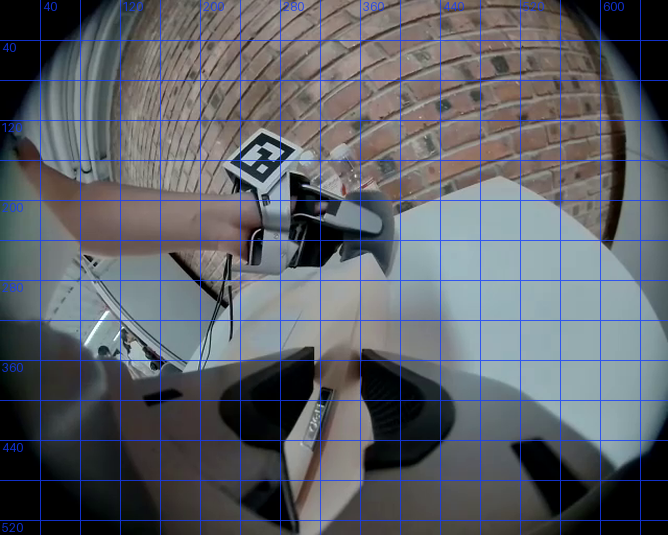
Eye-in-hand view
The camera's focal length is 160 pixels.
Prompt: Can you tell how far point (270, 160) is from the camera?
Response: The camera is 134mm from point (270, 160).

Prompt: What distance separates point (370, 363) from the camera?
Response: 94mm.

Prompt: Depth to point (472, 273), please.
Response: About 150mm from the camera.

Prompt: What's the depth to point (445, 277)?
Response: Roughly 173mm.

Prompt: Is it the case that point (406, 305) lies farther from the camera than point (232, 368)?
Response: yep

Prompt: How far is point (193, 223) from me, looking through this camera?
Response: 128mm, roughly.

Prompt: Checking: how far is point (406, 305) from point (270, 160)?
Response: Straight line: 223mm.

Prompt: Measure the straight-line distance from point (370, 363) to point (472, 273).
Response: Approximately 158mm.

